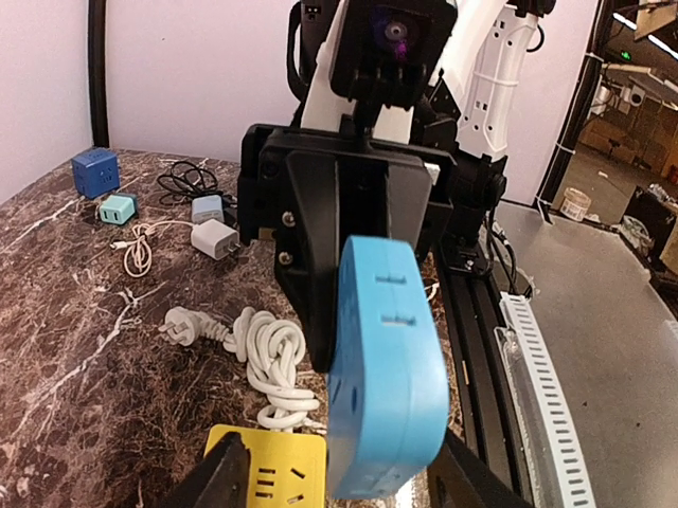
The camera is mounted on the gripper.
Please tell me whether the spot at pixel (302, 194) or the spot at pixel (308, 421) is farther from the camera. Answer: the spot at pixel (308, 421)
Need depth of the spot at pixel (364, 265) from the camera. A rough figure will do. Answer: 3 inches
Estimate, in the real 3D scene, the distance from the spot at pixel (364, 265) to the spot at pixel (302, 194). A rough figure will do. Answer: 2 inches
Which is closer to where the photo was taken from, the spot at pixel (228, 155) or the spot at pixel (241, 379)? Answer: the spot at pixel (241, 379)
How much distance separates the camera from the spot at pixel (621, 431)? A rough figure will do. Answer: 11 inches
In this picture, how far from the camera is the spot at pixel (560, 74)? A rough figure will do. Answer: 22 inches
Work out how far the spot at pixel (560, 74) is from the spot at pixel (308, 421). A rough figure will do. Answer: 29 inches
